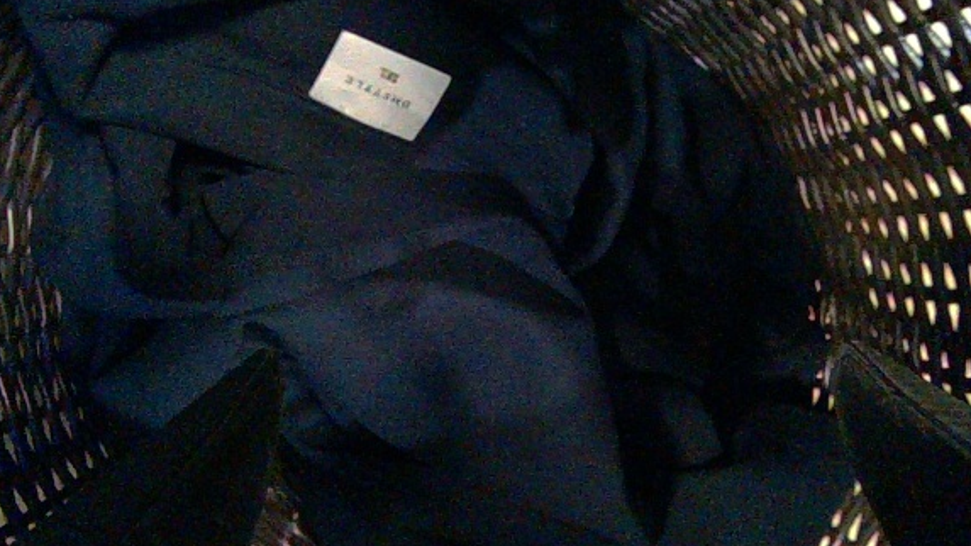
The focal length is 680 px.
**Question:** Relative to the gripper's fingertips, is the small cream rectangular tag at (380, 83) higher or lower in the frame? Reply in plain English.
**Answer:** In the frame, the small cream rectangular tag at (380, 83) appears higher than the gripper's fingertips.

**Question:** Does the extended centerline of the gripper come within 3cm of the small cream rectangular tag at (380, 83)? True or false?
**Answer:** false

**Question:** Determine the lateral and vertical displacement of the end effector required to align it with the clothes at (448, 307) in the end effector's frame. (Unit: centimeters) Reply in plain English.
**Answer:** Move the gripper 1.9cm to the left and 5.7cm down.

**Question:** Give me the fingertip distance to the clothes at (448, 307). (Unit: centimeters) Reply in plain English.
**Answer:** Something like 10.5cm.

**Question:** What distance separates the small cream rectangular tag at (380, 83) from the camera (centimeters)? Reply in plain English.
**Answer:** About 20.9cm.

